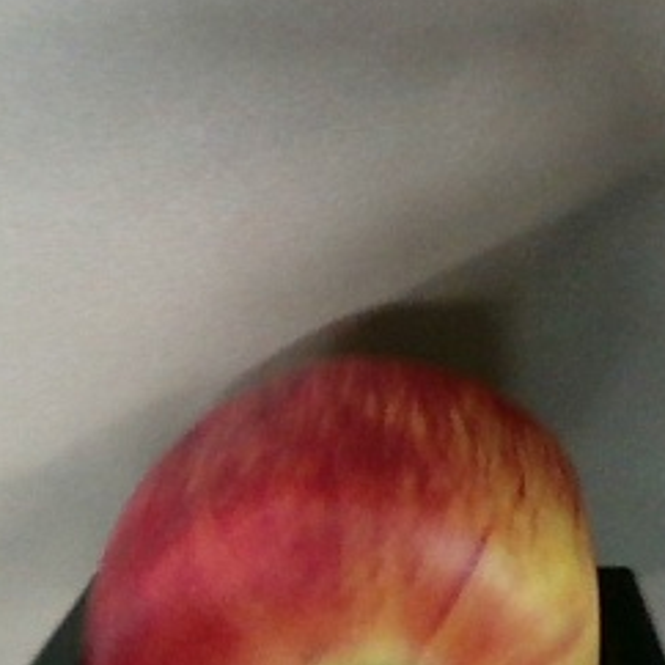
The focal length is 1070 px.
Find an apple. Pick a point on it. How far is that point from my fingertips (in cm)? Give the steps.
Where the fingertips would meet: pixel (367, 618), depth ≈ 16.4 cm
Apple: pixel (344, 608), depth ≈ 12.7 cm
Forward = object depth − fingertip depth = 12.7 − 16.4 = -3.7 cm
Right of the fingertips ≈ 0.0 cm
Down from the fingertips ≈ -1.5 cm
Total distance = √(forward² + right² + down²) = √((-3.7)² + 0.0² + (-1.5)²) = 4.0 cm
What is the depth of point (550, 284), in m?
0.170
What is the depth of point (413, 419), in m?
0.145
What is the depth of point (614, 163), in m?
0.162
